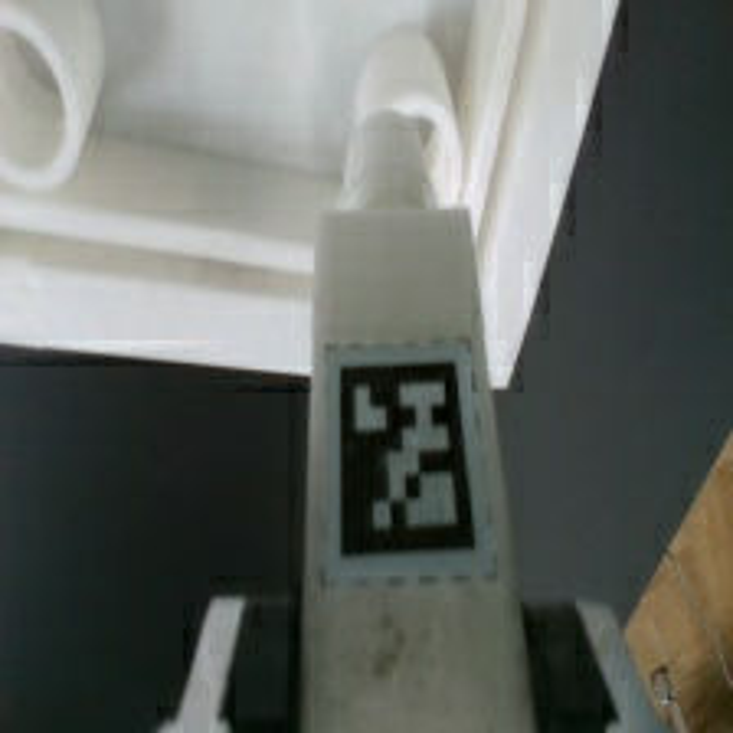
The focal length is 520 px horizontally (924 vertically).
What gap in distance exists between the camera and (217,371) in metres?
0.225

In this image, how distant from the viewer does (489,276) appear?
0.183m

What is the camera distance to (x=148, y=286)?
0.563 ft

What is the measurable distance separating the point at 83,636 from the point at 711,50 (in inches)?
13.48

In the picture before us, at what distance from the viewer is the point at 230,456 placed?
24.7 centimetres

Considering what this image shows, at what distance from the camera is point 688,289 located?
0.764 feet

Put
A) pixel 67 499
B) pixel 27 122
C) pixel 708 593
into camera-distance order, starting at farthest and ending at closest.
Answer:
pixel 708 593, pixel 67 499, pixel 27 122

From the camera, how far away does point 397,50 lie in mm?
166

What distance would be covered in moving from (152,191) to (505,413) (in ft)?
0.552

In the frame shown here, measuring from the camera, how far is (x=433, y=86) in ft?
0.520

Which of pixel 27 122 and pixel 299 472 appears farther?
pixel 299 472

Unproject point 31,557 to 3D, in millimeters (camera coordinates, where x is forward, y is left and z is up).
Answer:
(263, 173, -56)

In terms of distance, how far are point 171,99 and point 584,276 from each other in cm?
16.9

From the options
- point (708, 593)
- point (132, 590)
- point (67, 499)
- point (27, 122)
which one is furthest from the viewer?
point (708, 593)

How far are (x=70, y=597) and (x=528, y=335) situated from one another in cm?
25.0

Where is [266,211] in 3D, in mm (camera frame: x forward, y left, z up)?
(172, 35, 28)

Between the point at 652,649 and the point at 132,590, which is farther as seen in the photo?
the point at 652,649

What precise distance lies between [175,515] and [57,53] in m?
0.152

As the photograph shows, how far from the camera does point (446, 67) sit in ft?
0.578

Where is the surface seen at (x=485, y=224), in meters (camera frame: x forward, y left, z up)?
(0.176, -0.039, 0.026)

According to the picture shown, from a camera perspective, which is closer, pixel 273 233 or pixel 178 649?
pixel 273 233

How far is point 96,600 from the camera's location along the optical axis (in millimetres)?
283

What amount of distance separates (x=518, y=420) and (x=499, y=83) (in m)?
0.123
